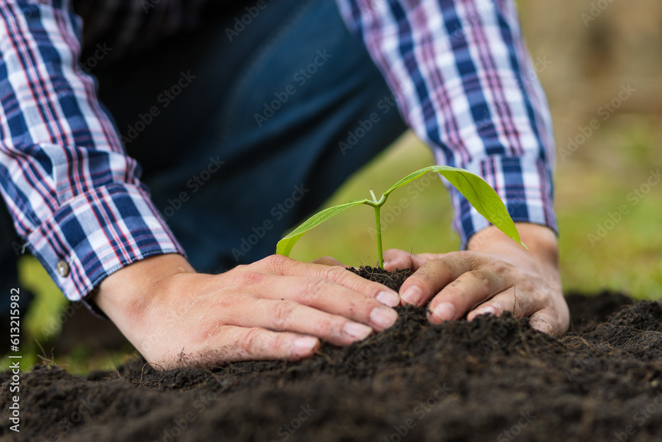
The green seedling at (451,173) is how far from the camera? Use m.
0.431 m
